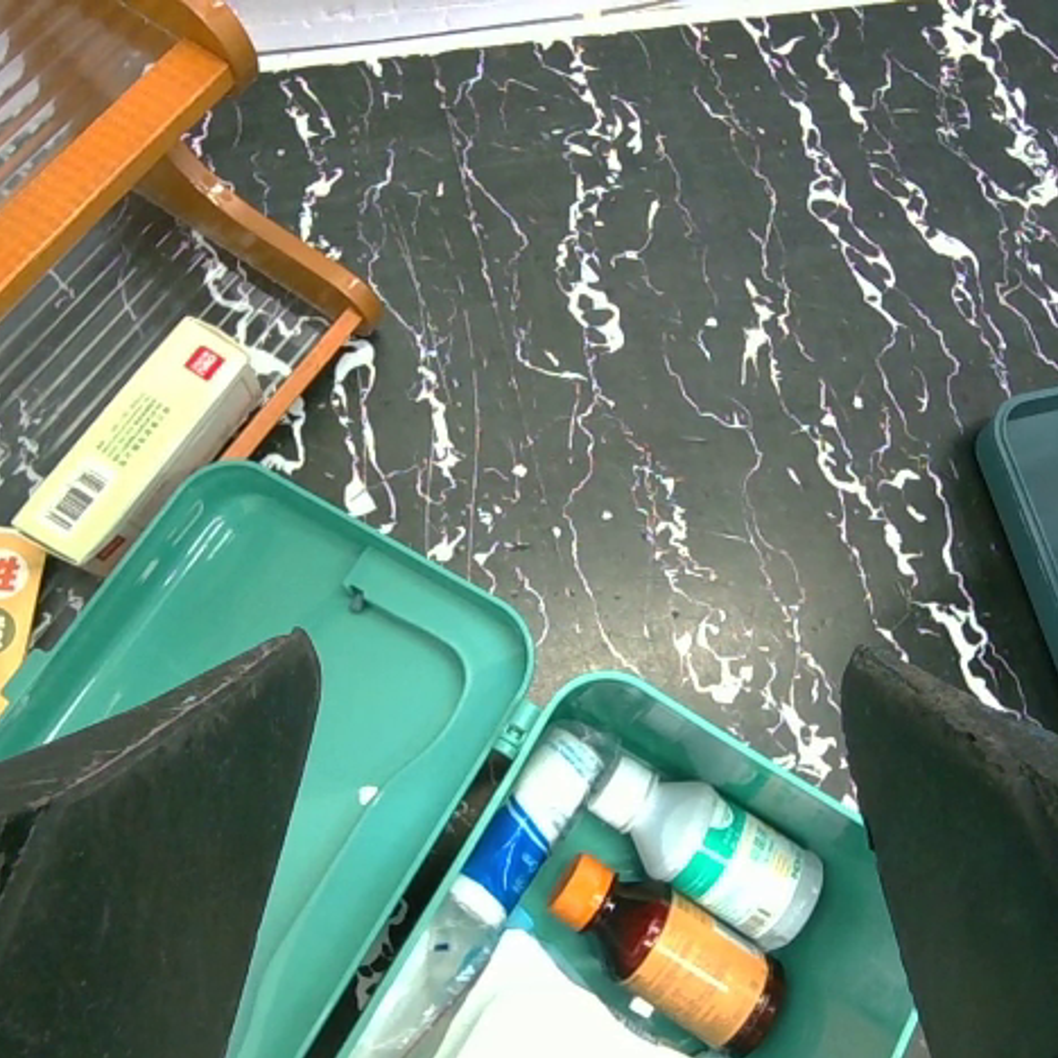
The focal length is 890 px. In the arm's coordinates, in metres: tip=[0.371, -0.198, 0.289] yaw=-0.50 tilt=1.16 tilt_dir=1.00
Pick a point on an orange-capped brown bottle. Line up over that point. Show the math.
Orange-capped brown bottle: pixel (674, 955)
Going straight down, the gripper lands at: (507, 731)
Gap right in the picture ≈ 0.074 m
Gap up in the picture ≈ -0.081 m
Picture right, in the arm's axes = (cos(yaw), sin(yaw)) = (cos(-0.50), sin(-0.50)) = (0.878, -0.479)
Picture up, in the arm's axes = (-sin(yaw), cos(yaw)) = (0.479, 0.878)
Move = gap right × picture right + gap up × picture up = 0.074 × (0.878, -0.479) + (-0.081) × (0.479, 0.878) = (0.026, -0.107) m
Target = tip + move = (0.371, -0.198) + (0.026, -0.107) = (0.397, -0.305) m
Length of the move = √(0.026² + (-0.107)²) = 0.110 m
Lined up before the move (within 0.02 m)? 0.110 ≥ 0.02, so no
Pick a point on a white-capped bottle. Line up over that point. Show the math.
White-capped bottle: pixel (699, 842)
Going straight down, the gripper lands at: (507, 731)
Gap right in the picture ≈ 0.085 m
Gap up in the picture ≈ -0.038 m
Picture right, in the arm's axes = (cos(yaw), sin(yaw)) = (cos(-0.50), sin(-0.50)) = (0.878, -0.479)
Picture up, in the arm's axes = (-sin(yaw), cos(yaw)) = (0.479, 0.878)
Move = gap right × picture right + gap up × picture up = 0.085 × (0.878, -0.479) + (-0.038) × (0.479, 0.878) = (0.056, -0.074) m
Target = tip + move = (0.371, -0.198) + (0.056, -0.074) = (0.427, -0.272) m
Length of the move = √(0.056² + (-0.074)²) = 0.093 m
Lined up before the move (within 0.02 m)? 0.093 ≥ 0.02, so no
